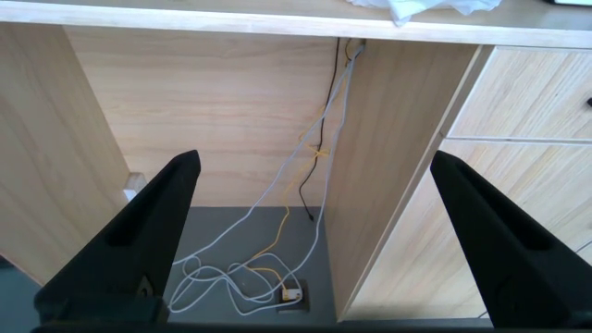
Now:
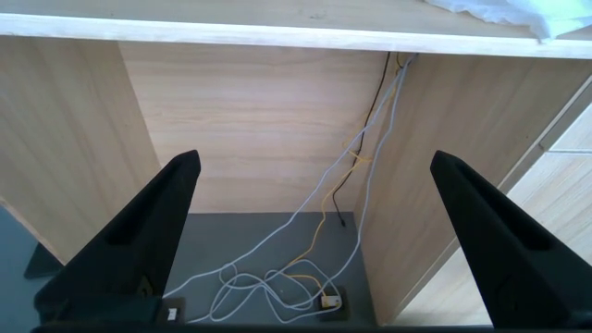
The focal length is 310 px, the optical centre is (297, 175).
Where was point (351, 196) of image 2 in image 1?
[318, 191]
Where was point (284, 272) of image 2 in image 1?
[247, 265]
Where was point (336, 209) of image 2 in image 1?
[303, 204]
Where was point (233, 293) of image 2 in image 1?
[195, 285]
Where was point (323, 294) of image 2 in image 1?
[283, 287]
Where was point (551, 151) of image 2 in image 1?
[449, 138]
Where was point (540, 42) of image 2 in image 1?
[396, 24]
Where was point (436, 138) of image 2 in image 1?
[376, 129]
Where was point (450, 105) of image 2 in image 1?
[384, 96]
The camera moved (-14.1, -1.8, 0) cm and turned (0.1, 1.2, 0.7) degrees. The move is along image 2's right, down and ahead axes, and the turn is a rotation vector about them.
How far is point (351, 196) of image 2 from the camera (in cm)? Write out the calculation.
Same point in image 1: (318, 191)
Lens distortion: small
Without the rotation = (318, 191) rotated by (-0.1, -1.2, -0.7) degrees = (312, 191)
Disparity in x = 312 - 351 = -39 px
Pixels from centre = 312 - 297 = 15 px
Depth = (focal length × move right - pixels from centre × move ahead) / disparity = (310 × (-14.1) - 15 × 0) / (-39) = (-4371 - 0) / (-39) = -4371 / (-39) = 112.1 cm
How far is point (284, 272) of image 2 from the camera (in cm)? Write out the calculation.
Same point in image 1: (247, 265)
Lens distortion: small
Without the rotation = (247, 265) rotated by (-0.1, -1.2, -0.7) degrees = (241, 267)
Disparity in x = 241 - 284 = -43 px
Pixels from centre = 241 - 297 = -56 px
Depth = (focal length × move right - pixels from centre × move ahead) / disparity = (310 × (-14.1) - (-56) × 0) / (-43) = (-4371 - 0) / (-43) = -4371 / (-43) = 101.7 cm
